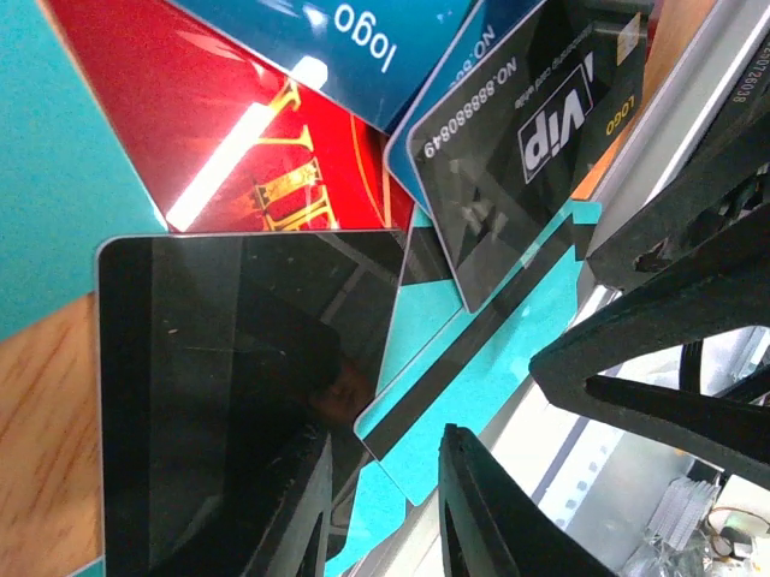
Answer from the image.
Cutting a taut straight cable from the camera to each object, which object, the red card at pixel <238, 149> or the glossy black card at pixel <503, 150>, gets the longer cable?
The glossy black card
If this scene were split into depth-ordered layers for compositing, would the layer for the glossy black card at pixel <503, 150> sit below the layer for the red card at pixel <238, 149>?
Yes
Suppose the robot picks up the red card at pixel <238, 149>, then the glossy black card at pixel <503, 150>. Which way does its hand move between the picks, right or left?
Right
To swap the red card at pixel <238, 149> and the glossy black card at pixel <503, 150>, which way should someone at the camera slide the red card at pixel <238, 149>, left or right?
Right
